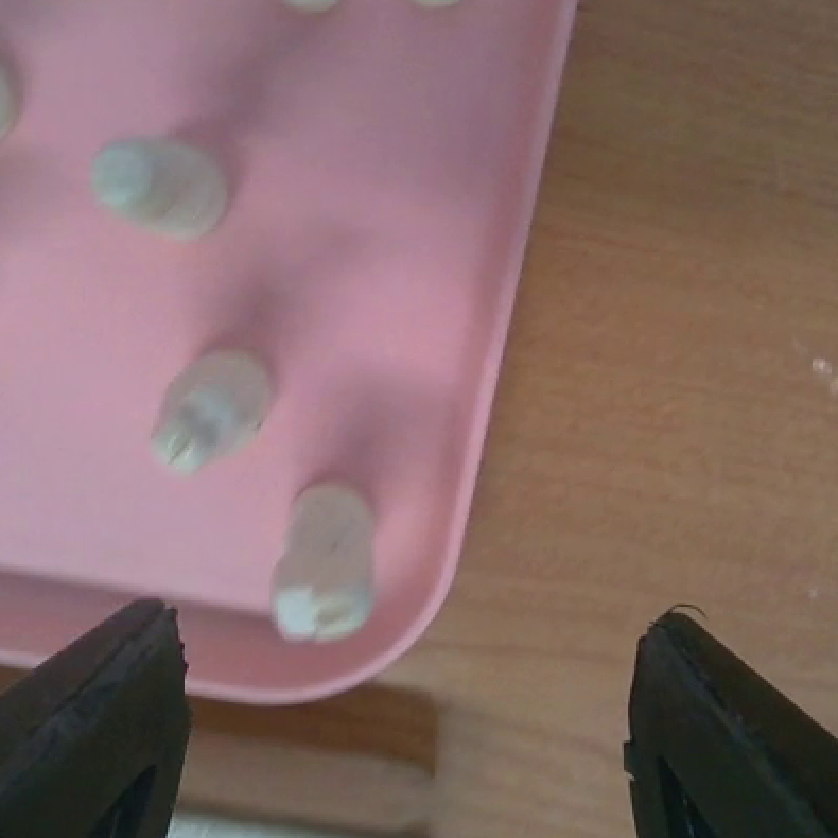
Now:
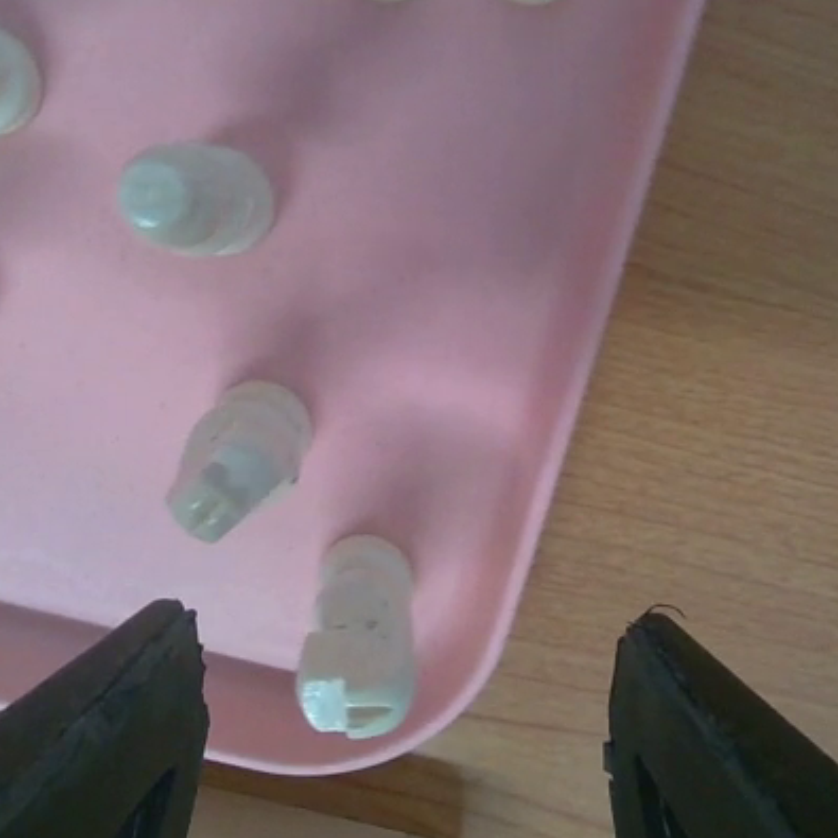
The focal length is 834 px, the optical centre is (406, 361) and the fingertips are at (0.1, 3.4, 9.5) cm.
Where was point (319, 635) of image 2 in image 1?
[288, 559]
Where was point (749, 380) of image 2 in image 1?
[655, 322]
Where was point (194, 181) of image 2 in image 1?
[154, 162]
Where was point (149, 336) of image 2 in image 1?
[124, 315]
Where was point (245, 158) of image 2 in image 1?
[198, 153]
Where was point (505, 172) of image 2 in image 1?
[426, 153]
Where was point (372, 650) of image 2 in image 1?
[336, 565]
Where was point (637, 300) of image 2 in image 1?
[550, 257]
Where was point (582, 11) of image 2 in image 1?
[480, 10]
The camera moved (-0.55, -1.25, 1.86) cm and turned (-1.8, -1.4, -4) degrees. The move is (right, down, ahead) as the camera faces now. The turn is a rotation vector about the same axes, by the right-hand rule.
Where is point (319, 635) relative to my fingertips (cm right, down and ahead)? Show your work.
Same point in image 1: (288, 559)
Lens distortion: small
With the camera's turn undone = (288, 559) rotated by (1.8, 1.4, 4) degrees = (297, 523)
Parallax in y = 523 - 635 = -112 px
Pixels from centre = 523 - 361 = 162 px
Depth = (focal length * move down - pixels from centre * move ahead) / parallax = (834 * (-1.25) - 162 * 1.86) / (-112) = (-1042.5 - 301.32) / (-112) = -1343.82 / (-112) = 12.0 cm
Right of the camera = (x - centre x) * depth / focal length = (319 - 406) * 12.0 / 834 = -1.3 cm
Down from the camera = (y - centre y) * depth / focal length = (635 - 361) * 12.0 / 834 = 3.9 cm
From the fingertips = (right, down, depth) - fingertips = (-1.3, 3.9, 12.0) - (0.1, 3.4, 9.5) = (-1.4, 0.5, 2.5) cm
Would the fingertips close on that exact spot? no
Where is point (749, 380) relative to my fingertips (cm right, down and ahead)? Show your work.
Same point in image 1: (655, 322)
Lens distortion: small
With the camera's turn undone = (655, 322) rotated by (1.8, 1.4, 4) degrees = (681, 314)
Parallax in x = 681 - 749 = -68 px
Pixels from centre = 681 - 406 = 275 px
Depth = (focal length * move right - pixels from centre * move ahead) / parallax = (834 * (-0.55) - 275 * 1.86) / (-68) = (-458.7 - 511.5) / (-68) = -970.2 / (-68) = 14.3 cm
Right of the camera = (x - centre x) * depth / focal length = (749 - 406) * 14.3 / 834 = 5.9 cm
Down from the camera = (y - centre y) * depth / focal length = (380 - 361) * 14.3 / 834 = 0.3 cm
From the fingertips = (right, down, depth) - fingertips = (5.9, 0.3, 14.3) - (0.1, 3.4, 9.5) = (5.8, -3.1, 4.8) cm
Would the fingertips close on that exact spot? no
